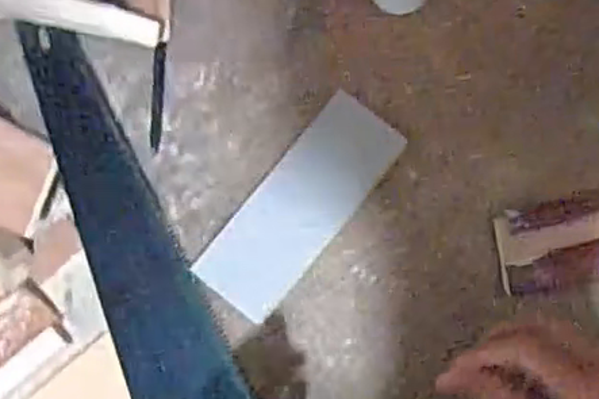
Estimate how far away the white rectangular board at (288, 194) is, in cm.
58.0
